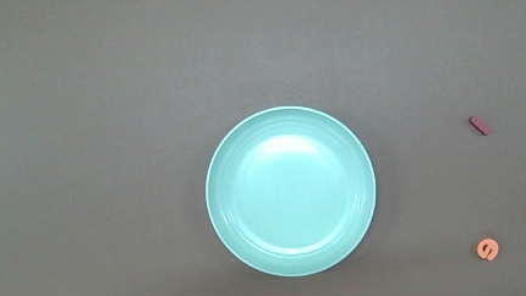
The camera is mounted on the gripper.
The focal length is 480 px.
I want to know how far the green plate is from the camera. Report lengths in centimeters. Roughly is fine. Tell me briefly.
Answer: The camera is separated from the green plate by 57 centimeters.
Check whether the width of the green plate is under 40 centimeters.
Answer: yes
